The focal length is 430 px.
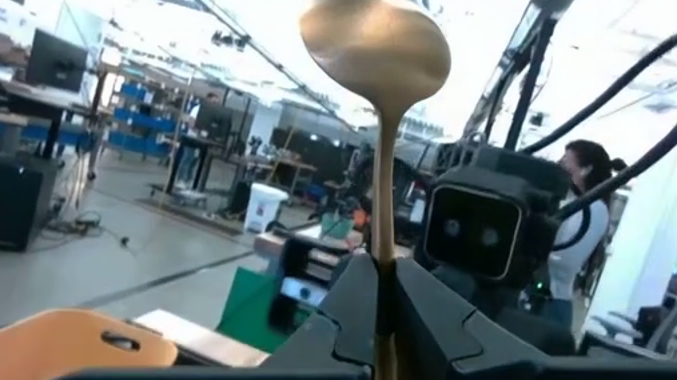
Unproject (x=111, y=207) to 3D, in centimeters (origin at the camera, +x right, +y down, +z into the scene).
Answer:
(-245.2, 19.0, 466.4)

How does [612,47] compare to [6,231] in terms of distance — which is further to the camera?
[612,47]

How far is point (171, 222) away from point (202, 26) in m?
2.373

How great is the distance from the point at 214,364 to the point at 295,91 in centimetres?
527.5

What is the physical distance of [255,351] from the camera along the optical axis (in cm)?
64.8

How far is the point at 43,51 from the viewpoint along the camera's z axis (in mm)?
3523

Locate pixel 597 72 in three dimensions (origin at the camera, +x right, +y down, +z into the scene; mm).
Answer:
(2441, -1106, 4059)

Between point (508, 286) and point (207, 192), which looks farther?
point (207, 192)

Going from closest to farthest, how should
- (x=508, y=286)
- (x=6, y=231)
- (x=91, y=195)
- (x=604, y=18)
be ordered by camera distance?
(x=508, y=286) < (x=6, y=231) < (x=604, y=18) < (x=91, y=195)

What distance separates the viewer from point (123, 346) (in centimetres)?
45.8

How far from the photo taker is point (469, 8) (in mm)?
3798

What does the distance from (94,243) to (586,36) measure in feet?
14.886

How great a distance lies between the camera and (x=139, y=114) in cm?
522.6

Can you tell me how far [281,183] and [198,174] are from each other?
3.498 feet

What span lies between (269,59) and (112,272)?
11.237ft

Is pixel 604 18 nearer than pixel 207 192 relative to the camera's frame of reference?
Yes

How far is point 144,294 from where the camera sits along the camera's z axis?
2804mm

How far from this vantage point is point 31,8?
424.7 cm

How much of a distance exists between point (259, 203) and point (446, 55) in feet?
17.070

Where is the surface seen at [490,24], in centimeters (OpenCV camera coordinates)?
(136.3, -148.1, 389.1)

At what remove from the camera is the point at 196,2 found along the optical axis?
16.162ft

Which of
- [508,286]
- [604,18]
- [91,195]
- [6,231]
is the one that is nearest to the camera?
[508,286]

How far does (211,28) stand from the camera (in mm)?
5259
